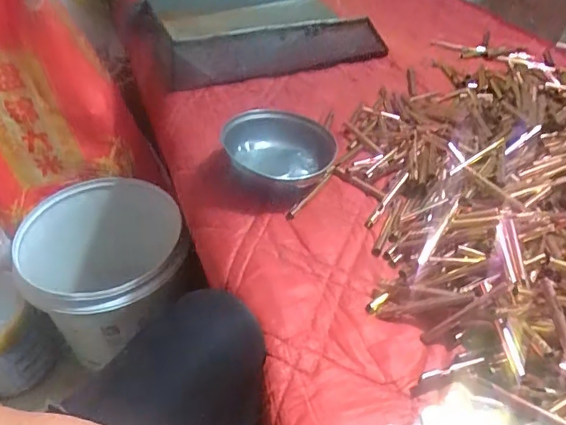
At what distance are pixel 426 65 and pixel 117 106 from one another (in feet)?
2.11

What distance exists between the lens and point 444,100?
0.72 metres

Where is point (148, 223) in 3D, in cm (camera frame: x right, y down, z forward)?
(-28.5, 2.4, 99.0)

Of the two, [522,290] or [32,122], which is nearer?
[522,290]

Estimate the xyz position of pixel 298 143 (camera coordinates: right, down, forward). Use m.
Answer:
(0.021, -0.093, 0.630)

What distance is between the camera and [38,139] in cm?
85.1

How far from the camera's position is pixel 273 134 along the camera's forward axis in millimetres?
626

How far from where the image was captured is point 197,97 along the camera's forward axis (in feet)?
2.48

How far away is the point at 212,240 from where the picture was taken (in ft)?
1.80

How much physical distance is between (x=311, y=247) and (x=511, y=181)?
24.3cm

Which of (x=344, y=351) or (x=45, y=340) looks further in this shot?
(x=45, y=340)

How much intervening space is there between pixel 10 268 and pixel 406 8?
2.942 feet

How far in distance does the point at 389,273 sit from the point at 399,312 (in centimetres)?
5.2

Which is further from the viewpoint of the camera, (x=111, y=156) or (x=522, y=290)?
(x=111, y=156)

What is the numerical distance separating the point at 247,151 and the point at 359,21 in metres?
0.32

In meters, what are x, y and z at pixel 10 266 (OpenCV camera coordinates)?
(-0.477, 0.095, 0.821)

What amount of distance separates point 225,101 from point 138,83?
386 mm

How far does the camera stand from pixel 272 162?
0.63m

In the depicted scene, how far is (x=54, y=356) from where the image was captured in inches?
31.30

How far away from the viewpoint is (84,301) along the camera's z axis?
0.69m

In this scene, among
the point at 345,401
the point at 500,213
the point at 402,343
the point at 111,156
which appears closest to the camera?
the point at 345,401

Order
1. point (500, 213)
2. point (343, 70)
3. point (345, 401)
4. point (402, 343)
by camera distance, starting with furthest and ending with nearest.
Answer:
point (343, 70)
point (500, 213)
point (402, 343)
point (345, 401)

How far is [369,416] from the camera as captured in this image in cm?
38.2
